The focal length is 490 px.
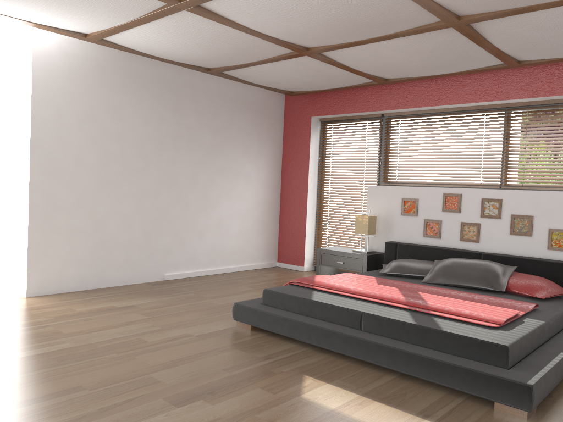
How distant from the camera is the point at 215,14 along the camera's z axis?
3.62 metres

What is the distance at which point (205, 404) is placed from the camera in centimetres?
244

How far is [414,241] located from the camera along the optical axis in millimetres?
5457

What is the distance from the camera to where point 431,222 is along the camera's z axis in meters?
5.31

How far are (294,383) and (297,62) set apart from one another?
10.5 ft

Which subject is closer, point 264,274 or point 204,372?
point 204,372

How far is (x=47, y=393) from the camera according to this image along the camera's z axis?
2.48 m

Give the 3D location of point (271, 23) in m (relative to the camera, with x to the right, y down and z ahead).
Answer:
(-0.07, -1.41, 3.67)

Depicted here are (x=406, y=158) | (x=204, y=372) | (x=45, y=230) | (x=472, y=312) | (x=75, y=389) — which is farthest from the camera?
(x=406, y=158)

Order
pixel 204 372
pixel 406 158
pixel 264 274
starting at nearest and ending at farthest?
pixel 204 372
pixel 406 158
pixel 264 274

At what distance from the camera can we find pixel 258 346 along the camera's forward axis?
3.37 meters

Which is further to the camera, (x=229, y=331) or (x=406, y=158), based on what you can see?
(x=406, y=158)

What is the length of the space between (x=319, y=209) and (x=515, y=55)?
319 centimetres

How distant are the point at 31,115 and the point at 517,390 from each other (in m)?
4.34

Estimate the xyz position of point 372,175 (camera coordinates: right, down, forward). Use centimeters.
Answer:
(115, -45, 616)

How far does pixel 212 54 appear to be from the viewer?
178 inches

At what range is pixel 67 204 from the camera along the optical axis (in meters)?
4.70

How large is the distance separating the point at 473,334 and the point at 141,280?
3.68 m

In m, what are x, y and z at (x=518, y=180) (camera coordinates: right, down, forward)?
(2.43, -0.31, 5.00)

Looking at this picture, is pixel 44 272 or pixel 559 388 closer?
pixel 559 388

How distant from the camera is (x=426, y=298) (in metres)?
3.53

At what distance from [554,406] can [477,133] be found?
3380 mm

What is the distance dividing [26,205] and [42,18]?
1.66m
